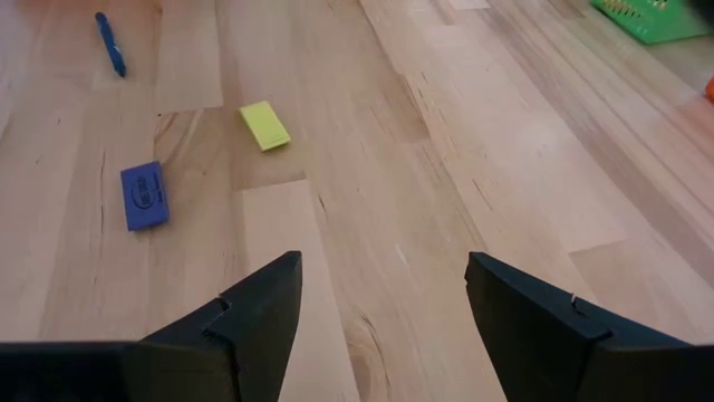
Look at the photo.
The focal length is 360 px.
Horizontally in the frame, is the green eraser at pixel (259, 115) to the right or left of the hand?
left
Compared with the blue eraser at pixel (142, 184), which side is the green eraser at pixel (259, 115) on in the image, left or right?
right
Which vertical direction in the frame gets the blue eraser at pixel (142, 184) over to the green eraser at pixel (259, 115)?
up
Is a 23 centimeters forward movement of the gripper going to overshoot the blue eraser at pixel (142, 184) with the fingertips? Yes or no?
yes
